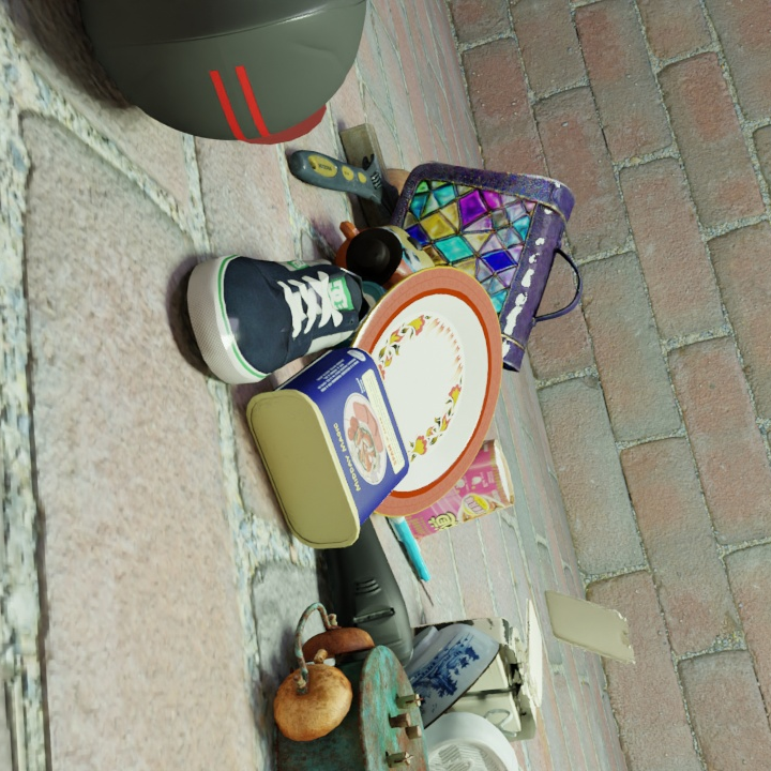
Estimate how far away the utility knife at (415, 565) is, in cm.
96.8
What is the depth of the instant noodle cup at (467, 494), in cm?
99.9
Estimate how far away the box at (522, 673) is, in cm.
87.5
